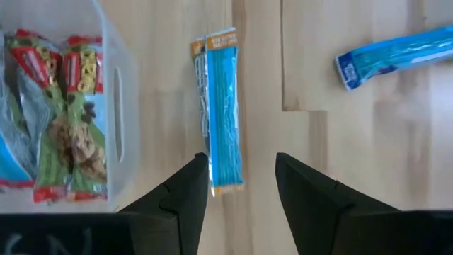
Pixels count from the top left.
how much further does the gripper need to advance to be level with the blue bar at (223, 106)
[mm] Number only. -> 83
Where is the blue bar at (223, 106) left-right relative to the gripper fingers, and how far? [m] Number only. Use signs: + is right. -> -0.012
